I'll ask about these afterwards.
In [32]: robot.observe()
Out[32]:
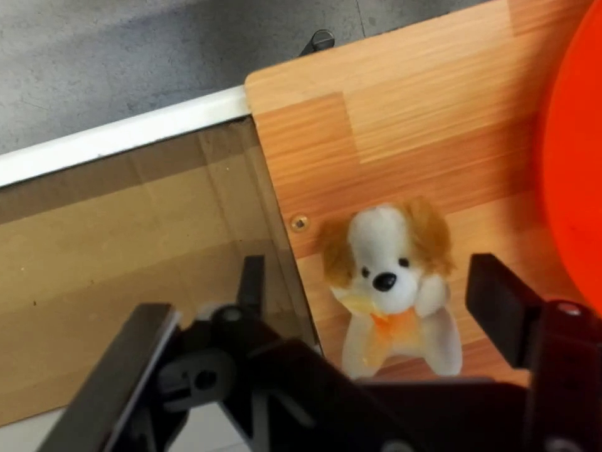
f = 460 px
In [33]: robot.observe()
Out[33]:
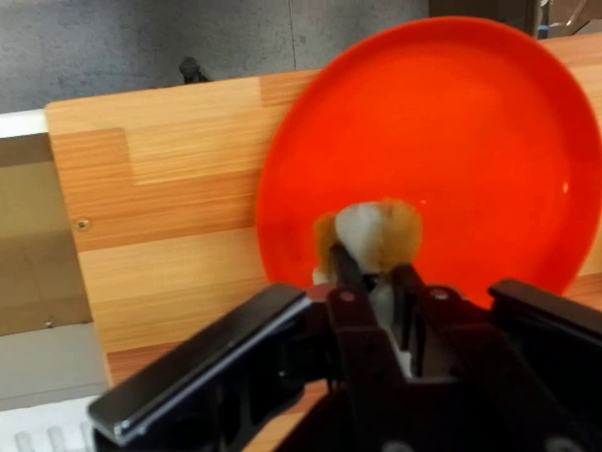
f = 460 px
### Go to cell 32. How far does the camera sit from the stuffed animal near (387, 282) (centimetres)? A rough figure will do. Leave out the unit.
15

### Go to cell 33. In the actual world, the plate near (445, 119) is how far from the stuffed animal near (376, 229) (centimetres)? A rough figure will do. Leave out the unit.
11

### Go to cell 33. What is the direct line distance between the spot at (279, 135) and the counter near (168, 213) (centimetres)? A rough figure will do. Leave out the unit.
7

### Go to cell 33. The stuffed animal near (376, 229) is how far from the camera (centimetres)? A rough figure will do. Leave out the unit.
16

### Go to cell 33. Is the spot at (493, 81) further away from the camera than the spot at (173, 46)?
No

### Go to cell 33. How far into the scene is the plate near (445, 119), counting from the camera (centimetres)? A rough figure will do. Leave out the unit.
24

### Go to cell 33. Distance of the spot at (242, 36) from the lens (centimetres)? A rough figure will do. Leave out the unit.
75

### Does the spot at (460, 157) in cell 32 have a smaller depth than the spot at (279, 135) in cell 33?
Yes

